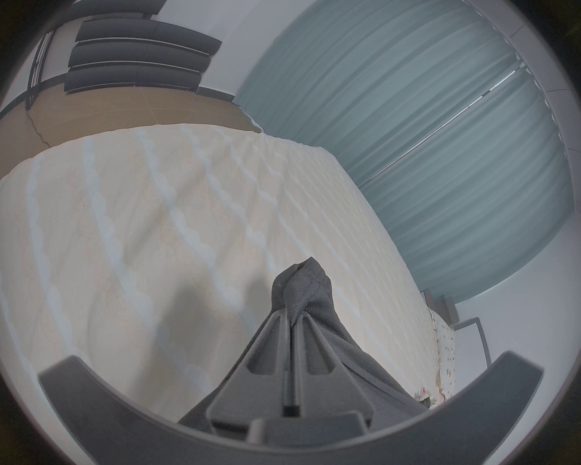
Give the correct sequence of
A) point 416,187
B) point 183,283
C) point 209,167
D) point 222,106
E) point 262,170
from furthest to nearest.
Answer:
point 222,106 > point 416,187 > point 262,170 > point 209,167 > point 183,283

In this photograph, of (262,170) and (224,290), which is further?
(262,170)

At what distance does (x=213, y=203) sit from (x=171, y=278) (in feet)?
0.342

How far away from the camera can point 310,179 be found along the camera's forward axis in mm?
455

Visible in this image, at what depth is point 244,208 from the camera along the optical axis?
220 millimetres

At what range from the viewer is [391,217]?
48.22 inches

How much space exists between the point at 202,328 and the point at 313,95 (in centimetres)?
170.7

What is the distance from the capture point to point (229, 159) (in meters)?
0.247

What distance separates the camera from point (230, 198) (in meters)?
0.211

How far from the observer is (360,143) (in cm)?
113.2

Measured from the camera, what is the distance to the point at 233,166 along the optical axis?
0.808 feet

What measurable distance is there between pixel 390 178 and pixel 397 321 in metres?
1.130

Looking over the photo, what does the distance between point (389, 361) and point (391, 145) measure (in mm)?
1379

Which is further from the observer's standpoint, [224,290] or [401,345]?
[401,345]

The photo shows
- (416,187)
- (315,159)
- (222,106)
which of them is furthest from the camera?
(222,106)

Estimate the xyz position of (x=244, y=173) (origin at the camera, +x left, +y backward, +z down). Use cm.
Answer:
(7.7, -25.7, -10.2)

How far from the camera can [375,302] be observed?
35.2cm

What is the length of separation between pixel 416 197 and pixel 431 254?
0.574 metres

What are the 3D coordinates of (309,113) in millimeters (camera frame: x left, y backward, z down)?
(-188, -1231, -1087)

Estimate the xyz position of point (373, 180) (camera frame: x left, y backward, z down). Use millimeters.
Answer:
(-703, -1185, -437)

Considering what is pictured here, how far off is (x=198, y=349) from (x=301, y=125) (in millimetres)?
1642

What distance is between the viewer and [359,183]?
4.124ft

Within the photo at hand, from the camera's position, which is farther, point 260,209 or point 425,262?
point 425,262
